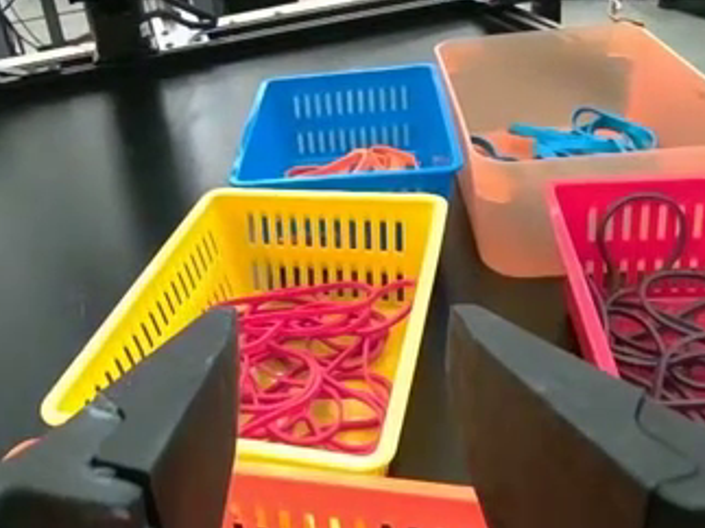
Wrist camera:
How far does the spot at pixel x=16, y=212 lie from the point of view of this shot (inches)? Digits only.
17.1
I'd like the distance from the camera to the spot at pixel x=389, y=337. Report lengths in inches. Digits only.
12.3
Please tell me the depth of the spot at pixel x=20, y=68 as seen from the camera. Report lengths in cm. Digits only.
70.6
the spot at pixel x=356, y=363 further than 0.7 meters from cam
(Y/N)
N
